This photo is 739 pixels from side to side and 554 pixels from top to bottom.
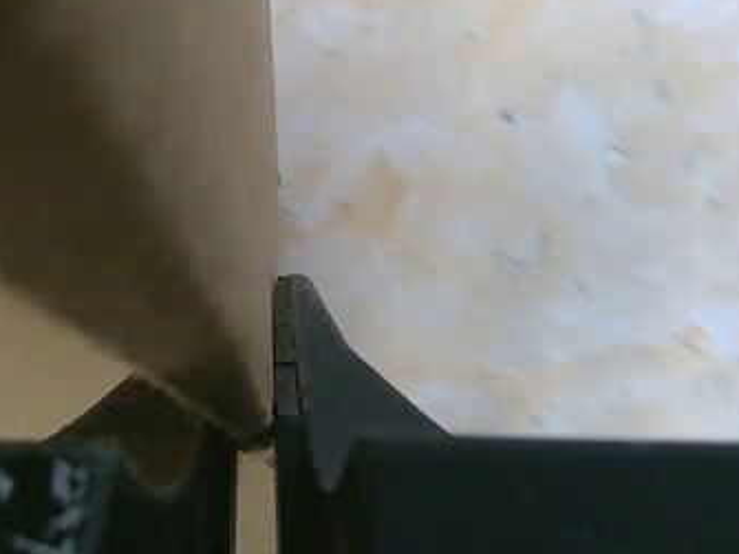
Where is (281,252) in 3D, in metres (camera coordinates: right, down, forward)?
(-0.020, -0.006, 0.198)

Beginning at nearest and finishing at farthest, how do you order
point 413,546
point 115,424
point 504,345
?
point 413,546
point 115,424
point 504,345

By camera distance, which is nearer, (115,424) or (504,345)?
(115,424)

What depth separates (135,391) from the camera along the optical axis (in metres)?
0.095

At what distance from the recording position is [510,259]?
20.2 cm

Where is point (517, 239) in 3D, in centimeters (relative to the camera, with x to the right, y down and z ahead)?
(3.3, -0.9, 20.3)

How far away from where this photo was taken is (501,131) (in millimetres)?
207

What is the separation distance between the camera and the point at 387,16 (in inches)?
8.20

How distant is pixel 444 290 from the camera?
20.0 cm

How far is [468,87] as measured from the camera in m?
0.208

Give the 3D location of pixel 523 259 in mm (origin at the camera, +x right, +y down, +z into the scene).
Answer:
(35, -4, 203)

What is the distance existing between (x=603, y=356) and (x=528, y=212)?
3.6 cm

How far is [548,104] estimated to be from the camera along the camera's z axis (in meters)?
0.209

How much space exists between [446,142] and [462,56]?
0.073ft

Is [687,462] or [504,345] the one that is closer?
[687,462]

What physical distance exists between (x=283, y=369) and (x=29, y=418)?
0.114 meters

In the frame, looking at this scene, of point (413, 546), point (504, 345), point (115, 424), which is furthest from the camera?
point (504, 345)

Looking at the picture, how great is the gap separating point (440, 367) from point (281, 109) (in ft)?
0.230

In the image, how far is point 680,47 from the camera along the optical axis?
21.4 cm

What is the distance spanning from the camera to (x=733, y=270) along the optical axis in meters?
0.207

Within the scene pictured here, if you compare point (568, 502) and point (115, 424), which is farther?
point (115, 424)

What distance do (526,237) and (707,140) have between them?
1.97 inches

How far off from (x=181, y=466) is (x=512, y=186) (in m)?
0.145
